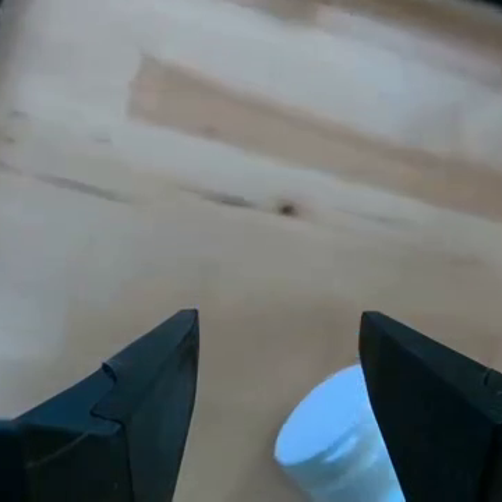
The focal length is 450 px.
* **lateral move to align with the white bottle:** Right 1.4 centimeters
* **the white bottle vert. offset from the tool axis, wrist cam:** Down 4.2 centimeters
